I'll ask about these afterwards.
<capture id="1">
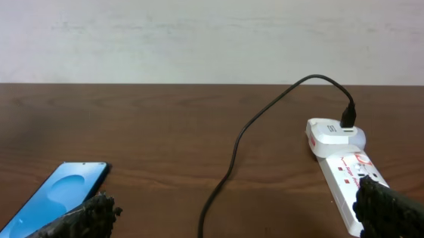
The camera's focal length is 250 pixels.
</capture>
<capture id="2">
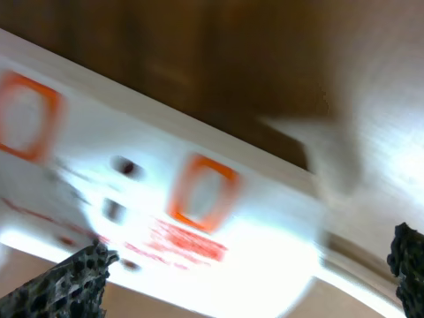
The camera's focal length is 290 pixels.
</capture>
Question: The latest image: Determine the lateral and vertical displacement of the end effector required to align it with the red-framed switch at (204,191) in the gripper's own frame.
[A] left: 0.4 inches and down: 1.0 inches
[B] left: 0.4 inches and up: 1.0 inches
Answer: [B]

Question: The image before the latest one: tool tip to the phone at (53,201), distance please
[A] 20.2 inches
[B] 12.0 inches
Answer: [B]

